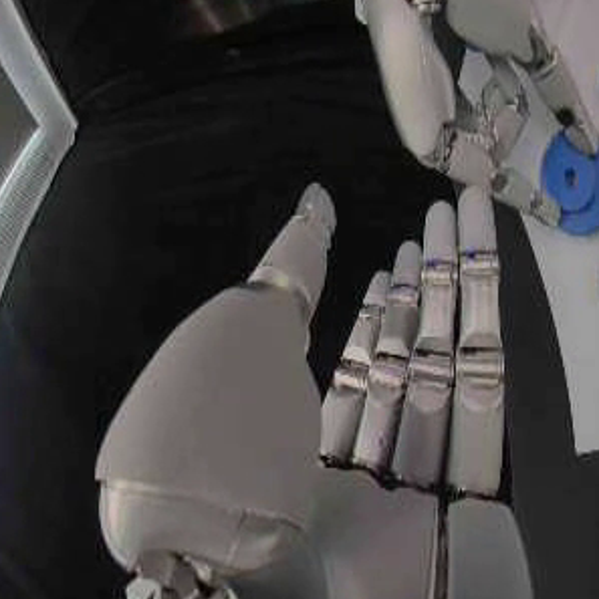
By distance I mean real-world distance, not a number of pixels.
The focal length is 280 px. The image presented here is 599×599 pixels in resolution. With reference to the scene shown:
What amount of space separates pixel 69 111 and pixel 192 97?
739 millimetres

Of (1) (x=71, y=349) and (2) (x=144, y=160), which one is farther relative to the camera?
(2) (x=144, y=160)

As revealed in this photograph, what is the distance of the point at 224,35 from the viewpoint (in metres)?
1.032

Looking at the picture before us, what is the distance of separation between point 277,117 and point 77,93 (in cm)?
112.7

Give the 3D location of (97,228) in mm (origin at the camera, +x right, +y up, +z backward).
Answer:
(-749, 215, -834)

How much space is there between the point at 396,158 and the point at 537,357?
758 millimetres

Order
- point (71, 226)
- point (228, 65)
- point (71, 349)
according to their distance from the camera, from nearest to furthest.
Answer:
1. point (71, 349)
2. point (71, 226)
3. point (228, 65)

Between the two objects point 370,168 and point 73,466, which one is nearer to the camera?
point 73,466

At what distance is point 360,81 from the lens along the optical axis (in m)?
1.015

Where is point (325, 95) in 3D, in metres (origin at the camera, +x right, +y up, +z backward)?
(0.108, 0.663, -0.989)

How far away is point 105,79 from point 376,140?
52.50 inches

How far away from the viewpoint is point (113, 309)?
705 mm

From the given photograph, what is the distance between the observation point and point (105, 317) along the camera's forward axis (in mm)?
698

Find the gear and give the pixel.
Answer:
[577, 184]

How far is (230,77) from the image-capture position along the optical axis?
3.647ft

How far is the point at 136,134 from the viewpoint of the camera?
102.8cm

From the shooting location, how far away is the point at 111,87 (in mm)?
1040

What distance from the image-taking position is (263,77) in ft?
3.547
